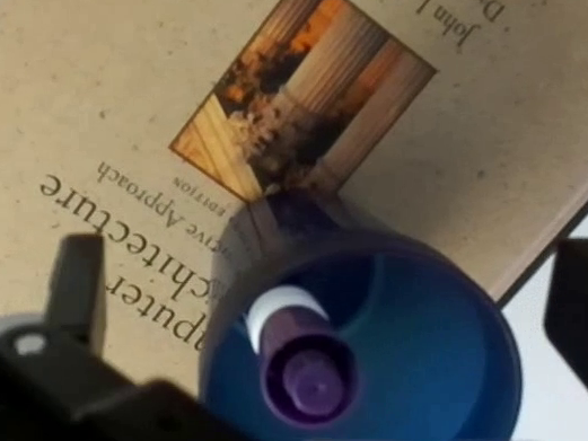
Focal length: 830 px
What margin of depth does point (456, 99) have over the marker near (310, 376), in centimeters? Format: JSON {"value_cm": 11.7}
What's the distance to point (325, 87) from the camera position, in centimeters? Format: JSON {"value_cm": 25.7}
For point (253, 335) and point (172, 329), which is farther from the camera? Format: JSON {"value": "point (172, 329)"}
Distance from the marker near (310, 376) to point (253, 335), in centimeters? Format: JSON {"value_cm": 3.1}
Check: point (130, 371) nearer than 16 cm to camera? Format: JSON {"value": false}
